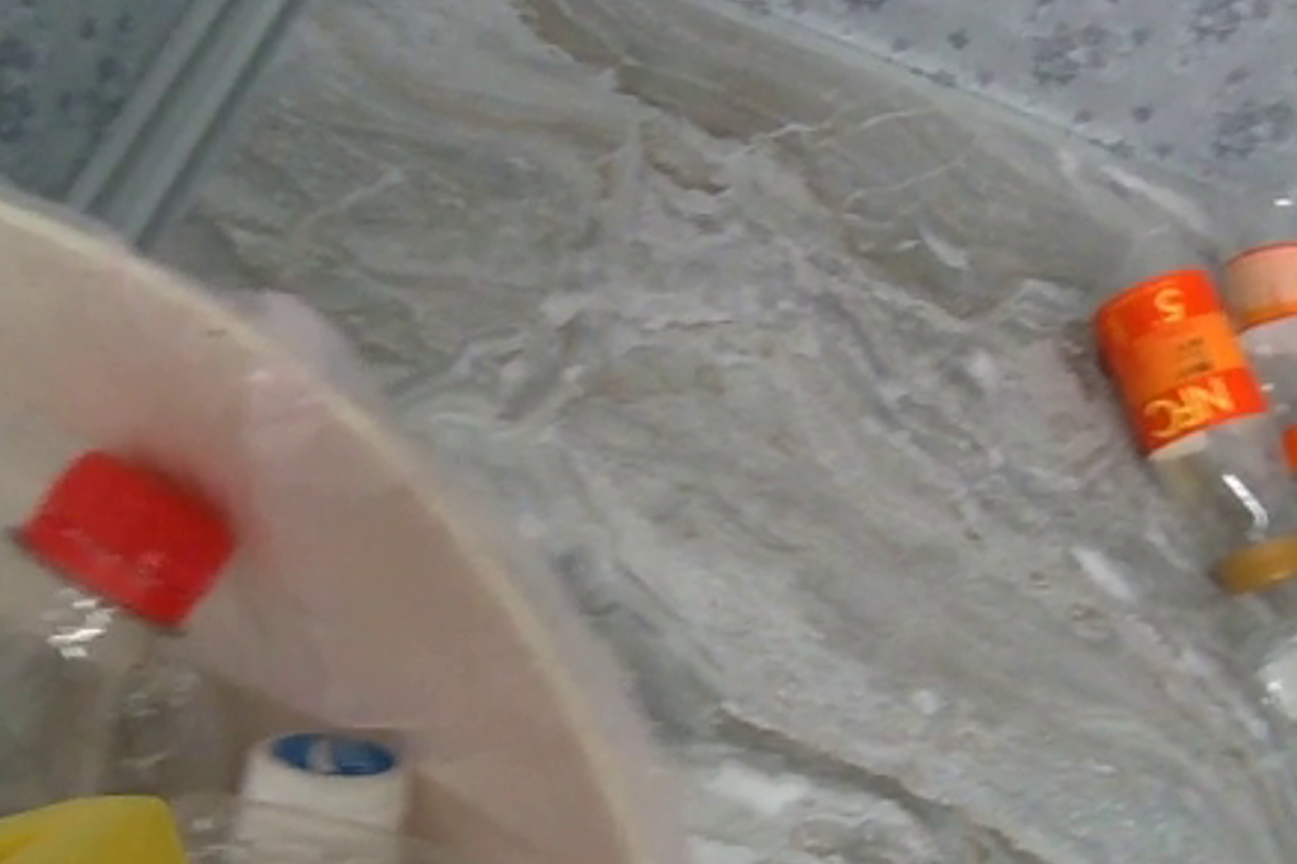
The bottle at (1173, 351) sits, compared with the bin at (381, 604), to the right in the photo.
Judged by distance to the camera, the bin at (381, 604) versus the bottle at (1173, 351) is closer.
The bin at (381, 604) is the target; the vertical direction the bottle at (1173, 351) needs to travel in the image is down.
